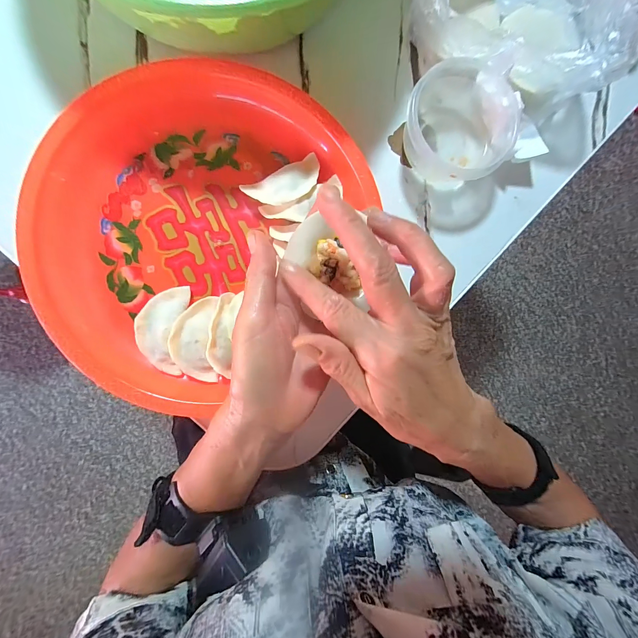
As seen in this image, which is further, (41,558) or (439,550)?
(41,558)

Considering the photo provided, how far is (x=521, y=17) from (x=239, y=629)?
53.6 cm

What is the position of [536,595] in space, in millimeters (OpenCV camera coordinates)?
(152, 193, 208)

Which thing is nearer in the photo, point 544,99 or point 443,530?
point 443,530

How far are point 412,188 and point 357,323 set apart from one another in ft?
0.680

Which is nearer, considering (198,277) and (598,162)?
(198,277)

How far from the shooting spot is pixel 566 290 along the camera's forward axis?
1.004m

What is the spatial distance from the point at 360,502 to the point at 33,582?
1.258m

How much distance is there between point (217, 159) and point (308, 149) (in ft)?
0.278

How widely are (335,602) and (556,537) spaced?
0.656ft

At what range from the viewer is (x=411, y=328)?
16.3 cm

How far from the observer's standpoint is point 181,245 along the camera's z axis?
10.80 inches

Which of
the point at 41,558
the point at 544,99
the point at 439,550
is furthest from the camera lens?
the point at 41,558

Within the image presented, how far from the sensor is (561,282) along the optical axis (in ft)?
3.299

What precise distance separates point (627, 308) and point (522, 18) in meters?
1.125

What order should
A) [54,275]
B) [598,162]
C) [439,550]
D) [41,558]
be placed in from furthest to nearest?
1. [598,162]
2. [41,558]
3. [54,275]
4. [439,550]

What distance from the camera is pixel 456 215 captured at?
312mm

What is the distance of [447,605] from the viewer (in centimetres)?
17.0

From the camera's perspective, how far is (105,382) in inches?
9.80

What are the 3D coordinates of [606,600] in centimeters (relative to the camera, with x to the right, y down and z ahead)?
(17.5, 17.1, 18.1)

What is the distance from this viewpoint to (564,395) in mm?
1013

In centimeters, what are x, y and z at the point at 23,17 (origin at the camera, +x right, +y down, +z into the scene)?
(-25.3, -25.8, 25.4)

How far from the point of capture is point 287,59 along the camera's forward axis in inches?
11.23
